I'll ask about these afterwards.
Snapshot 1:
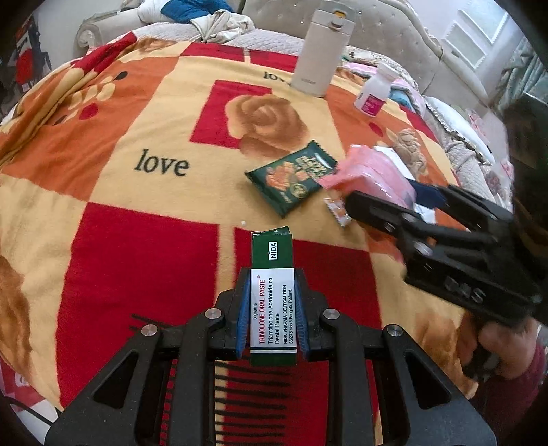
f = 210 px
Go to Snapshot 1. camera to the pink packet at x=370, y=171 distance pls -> 12.5 cm
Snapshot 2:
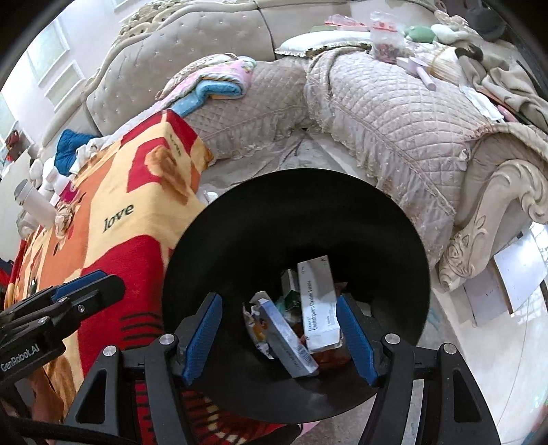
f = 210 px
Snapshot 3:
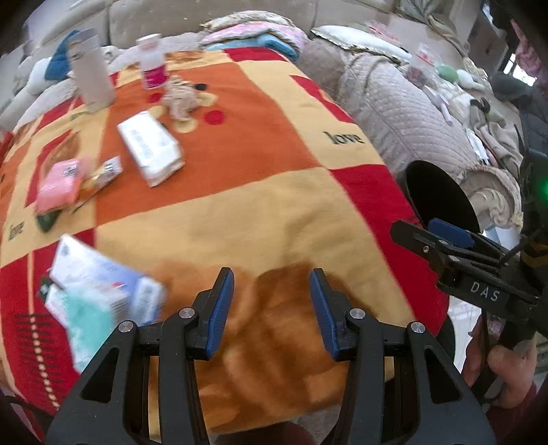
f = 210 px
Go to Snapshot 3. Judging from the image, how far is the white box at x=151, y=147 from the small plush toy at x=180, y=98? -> 9.1 cm
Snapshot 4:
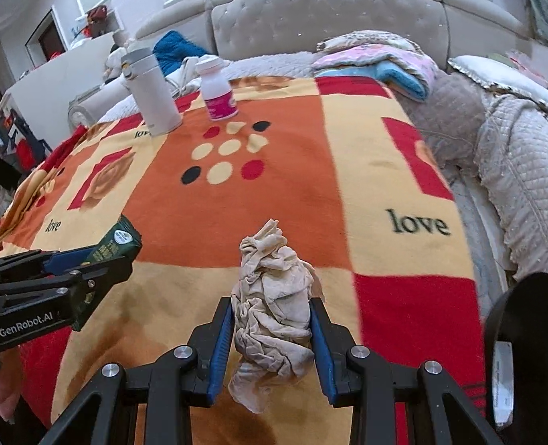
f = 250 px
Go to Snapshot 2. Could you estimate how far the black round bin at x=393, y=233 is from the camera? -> 15.3 cm
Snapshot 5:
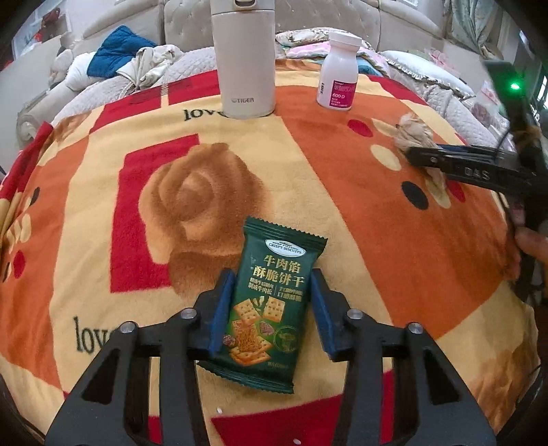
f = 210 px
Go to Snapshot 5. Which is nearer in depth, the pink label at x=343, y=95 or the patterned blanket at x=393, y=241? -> the patterned blanket
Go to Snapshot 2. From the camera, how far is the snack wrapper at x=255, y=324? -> 26.8 cm
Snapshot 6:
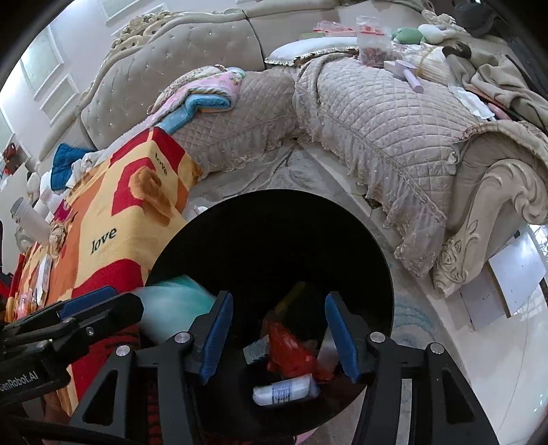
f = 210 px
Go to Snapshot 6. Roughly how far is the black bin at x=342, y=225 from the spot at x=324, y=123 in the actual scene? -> 80.0 cm
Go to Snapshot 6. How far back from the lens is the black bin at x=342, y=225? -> 16.7 cm
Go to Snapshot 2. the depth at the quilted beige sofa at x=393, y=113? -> 43.0 cm
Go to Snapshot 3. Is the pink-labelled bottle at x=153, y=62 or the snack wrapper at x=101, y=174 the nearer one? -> the snack wrapper
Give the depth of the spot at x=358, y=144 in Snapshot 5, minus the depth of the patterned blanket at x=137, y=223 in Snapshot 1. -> 5.4 cm
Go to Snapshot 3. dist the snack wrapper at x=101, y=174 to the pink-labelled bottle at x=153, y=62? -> 23.4 cm
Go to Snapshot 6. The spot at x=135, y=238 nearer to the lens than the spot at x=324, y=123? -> yep
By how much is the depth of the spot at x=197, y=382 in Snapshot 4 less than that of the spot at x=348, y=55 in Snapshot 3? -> 83.3 cm
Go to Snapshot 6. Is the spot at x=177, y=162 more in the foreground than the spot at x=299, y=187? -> yep
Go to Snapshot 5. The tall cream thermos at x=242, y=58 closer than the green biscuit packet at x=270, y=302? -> nope
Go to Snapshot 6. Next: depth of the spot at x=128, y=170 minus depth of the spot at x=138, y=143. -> -8.3 cm
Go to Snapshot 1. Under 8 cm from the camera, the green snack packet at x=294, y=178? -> nope
